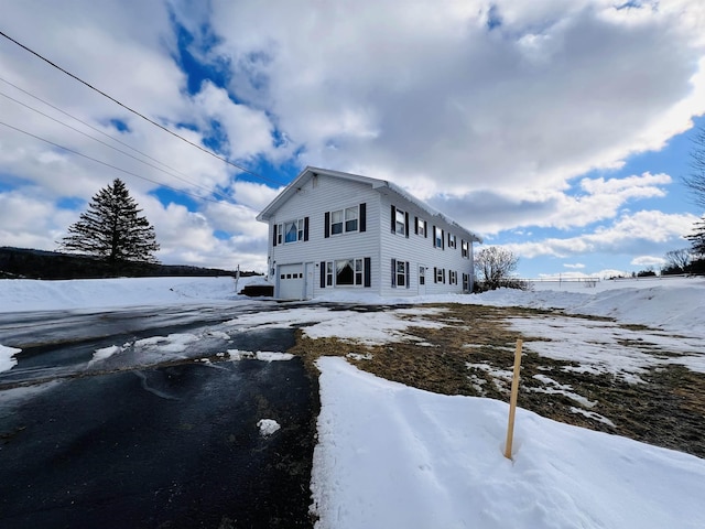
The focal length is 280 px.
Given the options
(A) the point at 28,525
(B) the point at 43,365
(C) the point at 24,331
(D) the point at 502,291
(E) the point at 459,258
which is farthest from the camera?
(E) the point at 459,258

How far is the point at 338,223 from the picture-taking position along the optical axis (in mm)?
16312

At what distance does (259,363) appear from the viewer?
13.3 ft

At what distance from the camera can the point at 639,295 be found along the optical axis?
9031mm

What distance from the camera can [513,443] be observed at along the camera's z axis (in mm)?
1793

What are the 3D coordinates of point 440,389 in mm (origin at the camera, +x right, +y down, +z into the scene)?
(939, 1341, 2979)

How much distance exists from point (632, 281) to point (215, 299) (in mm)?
42717

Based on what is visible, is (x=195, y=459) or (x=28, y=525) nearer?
(x=28, y=525)

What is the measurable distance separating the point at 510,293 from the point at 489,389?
50.2 ft

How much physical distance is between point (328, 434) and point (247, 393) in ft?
4.16

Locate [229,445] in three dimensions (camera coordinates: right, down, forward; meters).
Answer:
(-0.94, 1.39, 2.13)

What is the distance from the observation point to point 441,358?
4.18 meters

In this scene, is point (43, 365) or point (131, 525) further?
point (43, 365)

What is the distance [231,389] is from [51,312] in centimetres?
1293

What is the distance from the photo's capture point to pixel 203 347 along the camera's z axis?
16.0ft

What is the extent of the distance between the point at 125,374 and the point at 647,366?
22.7 ft

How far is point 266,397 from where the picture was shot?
2.95m

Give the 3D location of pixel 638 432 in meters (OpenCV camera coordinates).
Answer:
(2.24, 1.31, 2.17)

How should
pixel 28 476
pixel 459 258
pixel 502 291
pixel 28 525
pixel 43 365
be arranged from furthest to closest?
pixel 459 258 → pixel 502 291 → pixel 43 365 → pixel 28 476 → pixel 28 525

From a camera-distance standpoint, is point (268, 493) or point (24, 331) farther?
point (24, 331)

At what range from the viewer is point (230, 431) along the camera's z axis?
2.34m

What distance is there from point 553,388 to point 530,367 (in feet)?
2.33

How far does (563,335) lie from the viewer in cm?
576
